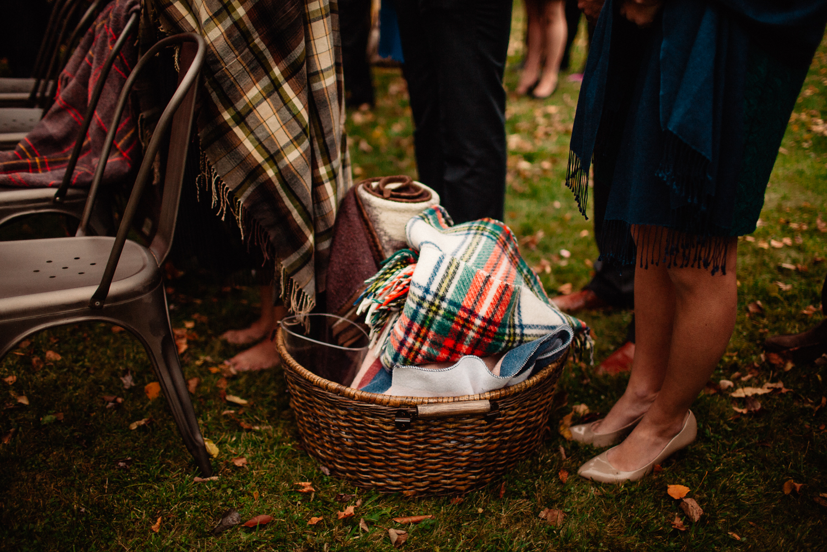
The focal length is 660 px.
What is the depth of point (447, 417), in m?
1.084
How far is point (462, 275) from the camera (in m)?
1.119
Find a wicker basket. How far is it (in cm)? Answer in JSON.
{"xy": [418, 432], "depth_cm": 109.9}
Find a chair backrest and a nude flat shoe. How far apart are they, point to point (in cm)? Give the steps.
Chair backrest: at (173, 157), depth ~ 111.0 cm
Nude flat shoe: at (618, 476), depth ~ 118.0 cm
Gap in the image plane ~ 94.8 cm
Depth gap = 118.0 - 111.0 = 7.0 cm
Distance = sqrt(gap in the image plane**2 + depth gap**2) = sqrt(94.8**2 + 7.0**2) = 95.1 cm
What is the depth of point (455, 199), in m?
1.560
